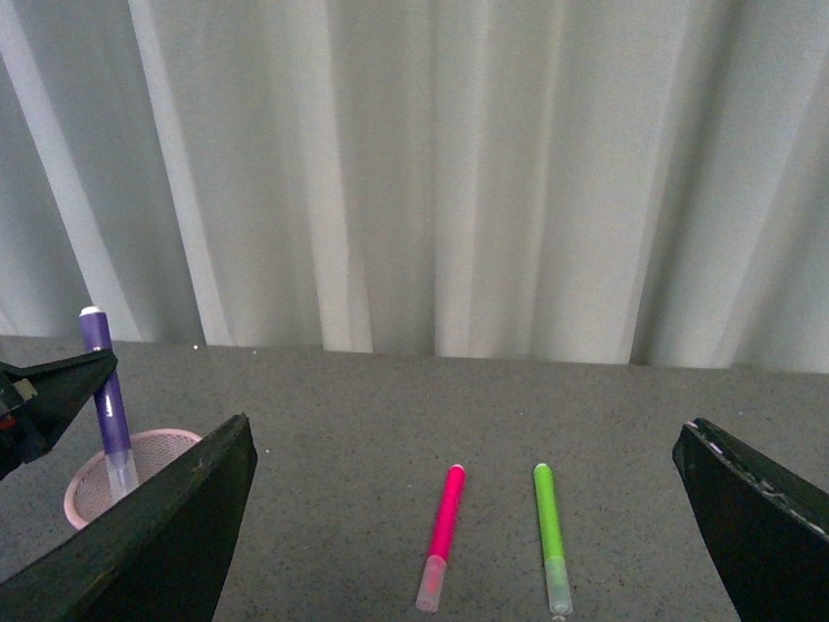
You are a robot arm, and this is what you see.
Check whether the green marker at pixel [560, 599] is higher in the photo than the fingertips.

No.

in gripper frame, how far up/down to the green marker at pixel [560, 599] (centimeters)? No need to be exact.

Move 28cm down.

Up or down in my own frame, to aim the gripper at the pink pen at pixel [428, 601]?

You'd move down.

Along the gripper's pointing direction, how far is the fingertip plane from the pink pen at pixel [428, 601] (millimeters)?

136mm.

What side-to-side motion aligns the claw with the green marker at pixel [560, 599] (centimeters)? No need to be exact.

About 9cm to the right, I think.

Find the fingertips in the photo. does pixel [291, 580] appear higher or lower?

In the photo, pixel [291, 580] appears lower than the fingertips.

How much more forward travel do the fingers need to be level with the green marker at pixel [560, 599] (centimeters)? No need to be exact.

Looks like 14cm.

